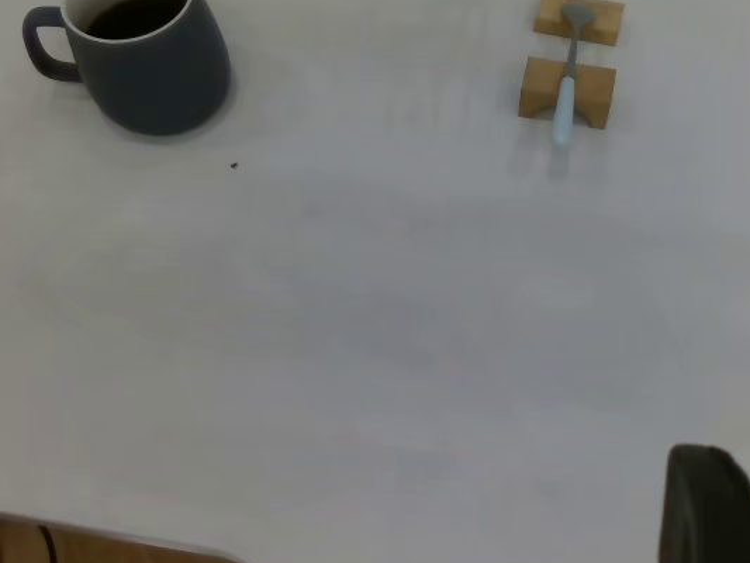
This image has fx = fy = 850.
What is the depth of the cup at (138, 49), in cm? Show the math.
Physical span ~ 9.5 cm
Opposite edges: (81, 82), (208, 10)
Apparent span = sqrt((208 - 81)**2 + (82 - 10)**2) = 146 px
Depth = focal length * physical span / apparent span = 850 * 9.5 / 146 = 55.3 cm
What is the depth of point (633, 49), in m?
0.622
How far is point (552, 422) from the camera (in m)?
0.484
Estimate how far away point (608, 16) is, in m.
0.623
